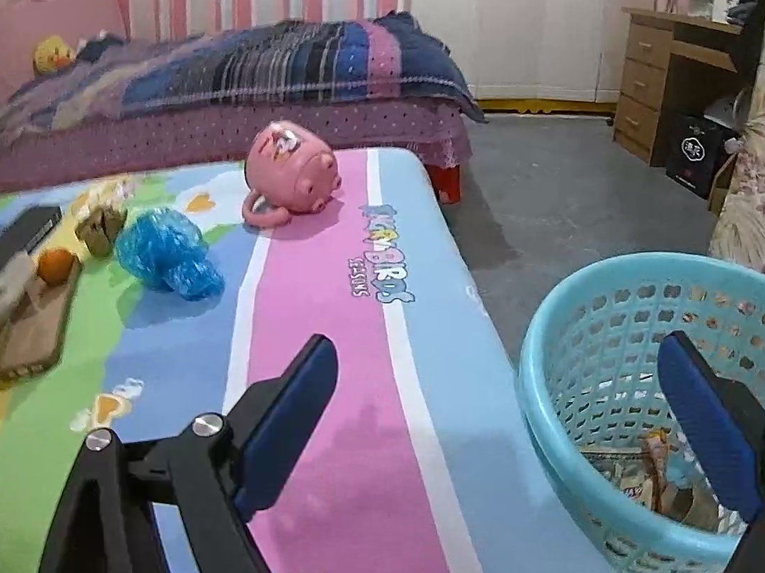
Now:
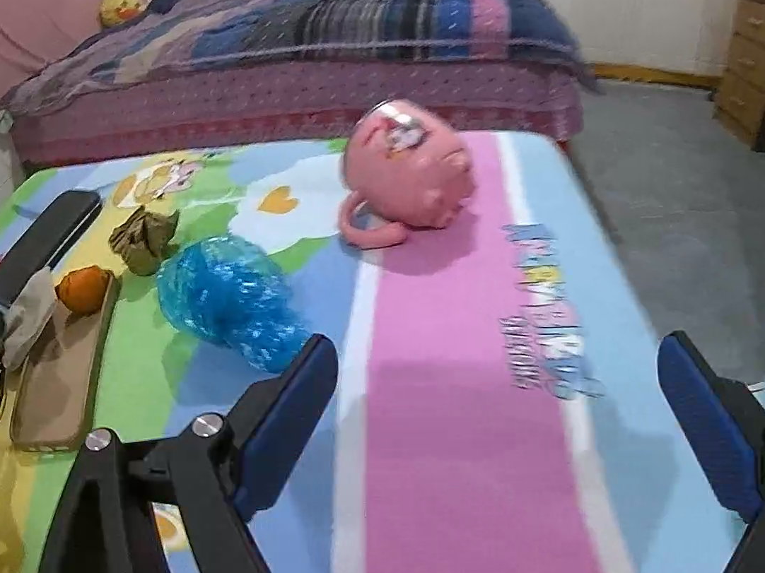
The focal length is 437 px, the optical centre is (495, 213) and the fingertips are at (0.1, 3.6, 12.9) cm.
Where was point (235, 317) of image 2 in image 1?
[170, 262]
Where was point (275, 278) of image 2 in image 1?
[197, 236]
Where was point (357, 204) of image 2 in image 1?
[256, 199]
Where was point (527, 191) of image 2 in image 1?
[381, 184]
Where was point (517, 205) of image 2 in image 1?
[372, 194]
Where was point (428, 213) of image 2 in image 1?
[304, 199]
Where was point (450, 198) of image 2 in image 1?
[320, 188]
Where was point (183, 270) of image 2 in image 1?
[135, 232]
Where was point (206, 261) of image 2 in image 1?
[152, 222]
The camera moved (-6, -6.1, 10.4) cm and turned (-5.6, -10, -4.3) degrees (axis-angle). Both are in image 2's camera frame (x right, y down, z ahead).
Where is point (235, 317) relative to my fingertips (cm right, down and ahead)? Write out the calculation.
In image 1: (170, 262)
Lens distortion: too large to triangulate
Depth ≈ 18.5 cm
Right of the camera ≈ -13.0 cm
Down from the camera ≈ 5.2 cm
Offset = (right, down, depth) - fingertips = (-13.0, 5.2, 18.5) - (0.1, 3.6, 12.9) = (-13.1, 1.6, 5.6) cm
If I closed now, would that point be between the fingertips? no
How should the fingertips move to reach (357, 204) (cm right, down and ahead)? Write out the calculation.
In image 1: (256, 199)
Lens distortion: too large to triangulate
Depth ≈ 30.0 cm
Right of the camera ≈ -9.8 cm
Down from the camera ≈ -0.6 cm
Offset = (right, down, depth) - fingertips = (-9.8, -0.6, 30.0) - (0.1, 3.6, 12.9) = (-9.9, -4.2, 17.1) cm
If I closed now, would that point be between the fingertips? no
